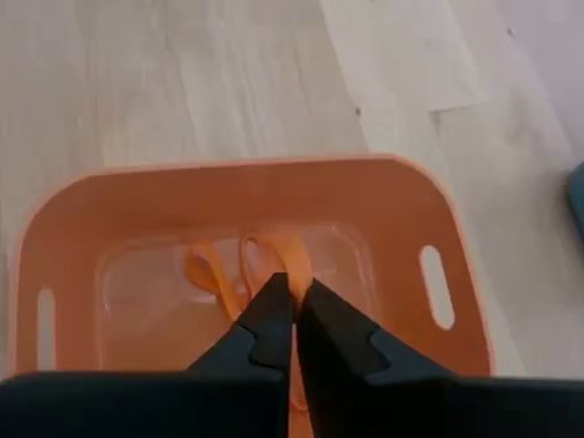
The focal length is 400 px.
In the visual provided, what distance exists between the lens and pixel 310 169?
0.152 metres

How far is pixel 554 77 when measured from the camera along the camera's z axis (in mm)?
280

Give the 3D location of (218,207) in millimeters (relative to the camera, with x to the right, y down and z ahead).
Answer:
(-31, -5, 164)

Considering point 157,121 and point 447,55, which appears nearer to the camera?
point 157,121

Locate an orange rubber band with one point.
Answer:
(260, 270)

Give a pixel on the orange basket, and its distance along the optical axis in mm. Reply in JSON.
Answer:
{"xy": [138, 219], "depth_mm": 159}

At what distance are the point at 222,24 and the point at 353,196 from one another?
0.131m

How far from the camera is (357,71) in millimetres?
239

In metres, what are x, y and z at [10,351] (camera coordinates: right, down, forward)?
(-0.079, 0.037, 0.104)

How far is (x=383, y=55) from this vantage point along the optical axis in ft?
0.813

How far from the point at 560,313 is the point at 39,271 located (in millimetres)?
256

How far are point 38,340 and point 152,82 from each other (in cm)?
14.0

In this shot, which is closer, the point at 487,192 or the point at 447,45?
the point at 487,192

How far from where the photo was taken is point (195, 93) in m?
0.208

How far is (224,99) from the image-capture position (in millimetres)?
211

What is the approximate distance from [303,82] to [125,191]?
131 millimetres

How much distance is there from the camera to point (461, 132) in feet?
0.809

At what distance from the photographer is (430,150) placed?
0.237m

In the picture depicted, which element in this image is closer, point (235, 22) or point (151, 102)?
point (151, 102)
